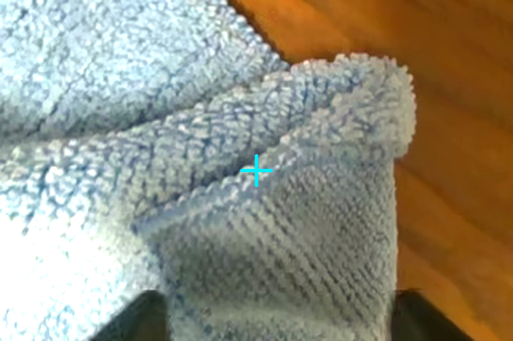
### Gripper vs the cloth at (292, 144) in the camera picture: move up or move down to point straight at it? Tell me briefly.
Up, toward the cloth at (292, 144).

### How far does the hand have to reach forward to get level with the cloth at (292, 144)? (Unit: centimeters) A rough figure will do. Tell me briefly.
The cloth at (292, 144): 2 cm.

